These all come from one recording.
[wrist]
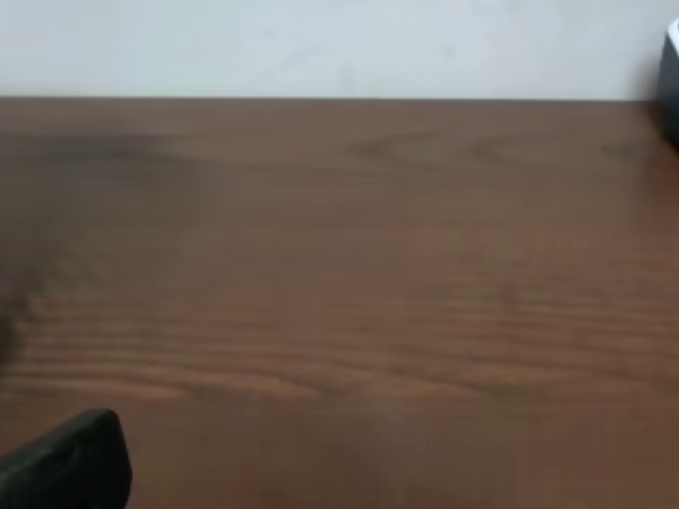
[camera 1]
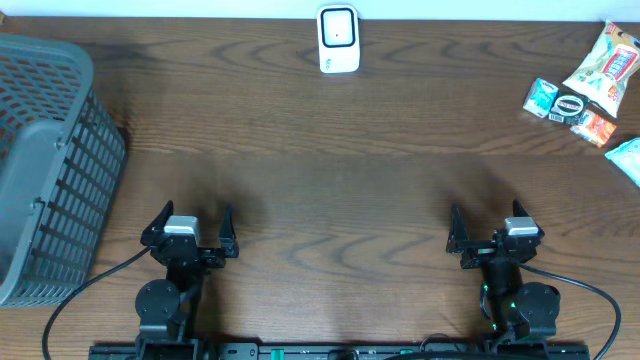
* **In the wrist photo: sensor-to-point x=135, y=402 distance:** 33.9 cm.
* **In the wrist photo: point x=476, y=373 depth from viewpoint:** 33.4 cm.
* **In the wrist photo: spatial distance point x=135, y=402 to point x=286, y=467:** 8.4 cm.
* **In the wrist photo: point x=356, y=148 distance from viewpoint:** 53.6 cm.
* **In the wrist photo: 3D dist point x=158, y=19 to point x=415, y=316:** 37.8 cm.
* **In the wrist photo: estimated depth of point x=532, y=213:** 44.4 cm.
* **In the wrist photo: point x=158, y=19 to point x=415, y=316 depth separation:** 22.7 cm.
